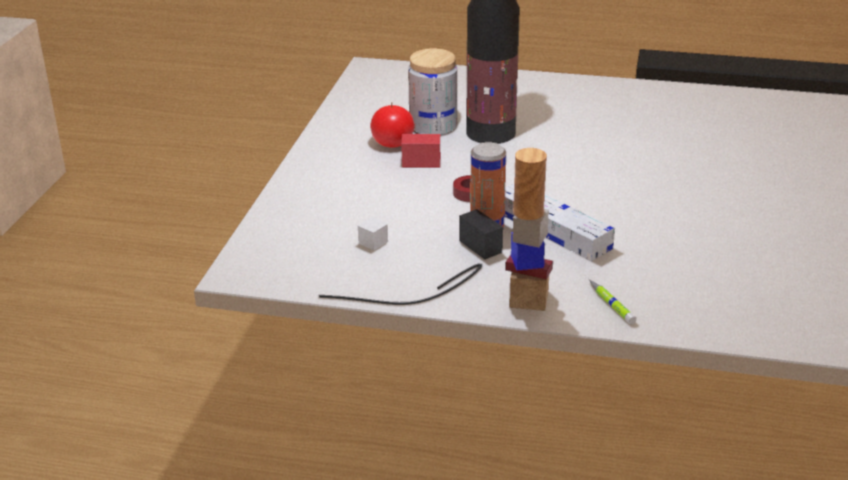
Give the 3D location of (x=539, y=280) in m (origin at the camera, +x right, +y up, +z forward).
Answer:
(0.156, -0.055, 1.581)

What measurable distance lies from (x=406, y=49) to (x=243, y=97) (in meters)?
0.621

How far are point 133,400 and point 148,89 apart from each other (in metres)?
1.547

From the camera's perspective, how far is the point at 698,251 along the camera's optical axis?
1729mm

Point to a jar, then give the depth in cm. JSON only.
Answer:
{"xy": [433, 91], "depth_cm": 200.8}

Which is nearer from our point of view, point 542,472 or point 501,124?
point 501,124

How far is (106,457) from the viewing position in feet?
7.370

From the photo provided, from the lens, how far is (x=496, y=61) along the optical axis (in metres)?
1.947

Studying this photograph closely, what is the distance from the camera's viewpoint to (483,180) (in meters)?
1.723

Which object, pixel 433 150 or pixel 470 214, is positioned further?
pixel 433 150

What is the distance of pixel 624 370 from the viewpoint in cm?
245.4

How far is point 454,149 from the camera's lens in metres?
2.015

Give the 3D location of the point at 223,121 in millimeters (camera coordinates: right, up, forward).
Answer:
(-598, 353, 3483)

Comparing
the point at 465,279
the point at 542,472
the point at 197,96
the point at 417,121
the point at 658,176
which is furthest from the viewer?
the point at 197,96

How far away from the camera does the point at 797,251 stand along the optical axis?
1.726 metres

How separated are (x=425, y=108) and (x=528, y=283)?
1.789 ft

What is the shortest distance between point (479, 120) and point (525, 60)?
1.885 meters

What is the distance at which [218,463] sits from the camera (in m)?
2.228

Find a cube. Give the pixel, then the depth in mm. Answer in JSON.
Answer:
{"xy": [527, 255], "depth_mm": 1564}
